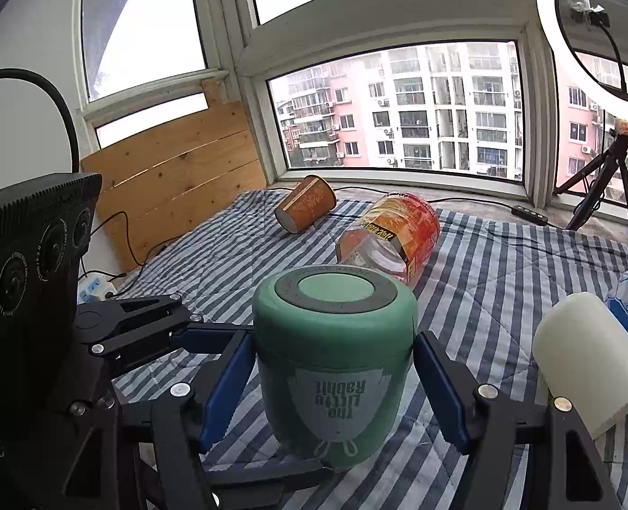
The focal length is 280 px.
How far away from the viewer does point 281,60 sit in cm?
54.0

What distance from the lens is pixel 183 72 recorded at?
0.571m

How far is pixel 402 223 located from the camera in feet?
0.811

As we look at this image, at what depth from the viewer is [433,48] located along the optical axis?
0.381m

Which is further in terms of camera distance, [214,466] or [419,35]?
[419,35]

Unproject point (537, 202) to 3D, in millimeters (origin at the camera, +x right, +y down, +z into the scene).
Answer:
(387, -97, 364)

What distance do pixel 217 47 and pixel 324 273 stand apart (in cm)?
78.4

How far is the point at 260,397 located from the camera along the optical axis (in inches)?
7.97

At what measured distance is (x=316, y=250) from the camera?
1.253 ft

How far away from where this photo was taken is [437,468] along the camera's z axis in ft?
0.400

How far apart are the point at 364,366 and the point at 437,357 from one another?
0.027 metres

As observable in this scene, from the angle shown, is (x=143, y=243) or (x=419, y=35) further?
(x=143, y=243)

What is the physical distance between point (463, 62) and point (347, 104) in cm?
28.6

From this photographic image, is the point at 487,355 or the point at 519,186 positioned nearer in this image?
the point at 487,355

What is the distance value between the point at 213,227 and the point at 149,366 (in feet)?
1.155

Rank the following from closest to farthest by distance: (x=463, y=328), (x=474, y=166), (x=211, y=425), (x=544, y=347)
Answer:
1. (x=211, y=425)
2. (x=544, y=347)
3. (x=463, y=328)
4. (x=474, y=166)

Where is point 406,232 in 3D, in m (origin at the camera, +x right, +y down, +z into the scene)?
(0.084, -0.021, 0.243)

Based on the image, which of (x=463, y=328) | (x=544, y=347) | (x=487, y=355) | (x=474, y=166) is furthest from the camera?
(x=474, y=166)

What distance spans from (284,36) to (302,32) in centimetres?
5.5

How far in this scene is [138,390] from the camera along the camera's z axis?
221 mm

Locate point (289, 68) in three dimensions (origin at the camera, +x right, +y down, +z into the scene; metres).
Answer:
(-0.068, -0.459, 0.571)

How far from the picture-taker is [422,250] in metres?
0.253

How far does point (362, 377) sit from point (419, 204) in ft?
0.727
